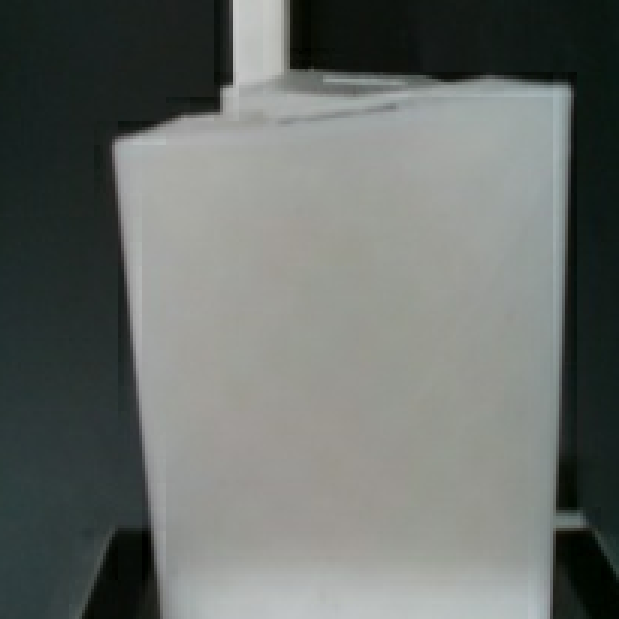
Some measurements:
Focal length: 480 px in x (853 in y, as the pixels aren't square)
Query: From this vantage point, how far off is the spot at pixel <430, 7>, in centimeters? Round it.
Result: 21 cm
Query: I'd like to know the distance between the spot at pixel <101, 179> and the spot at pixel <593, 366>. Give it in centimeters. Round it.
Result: 25 cm
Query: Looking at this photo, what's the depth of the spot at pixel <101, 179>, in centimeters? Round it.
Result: 23 cm
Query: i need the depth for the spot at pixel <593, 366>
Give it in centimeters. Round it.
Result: 24 cm
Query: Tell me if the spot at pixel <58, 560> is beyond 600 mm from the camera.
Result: no
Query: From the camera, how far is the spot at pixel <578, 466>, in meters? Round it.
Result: 0.24 m
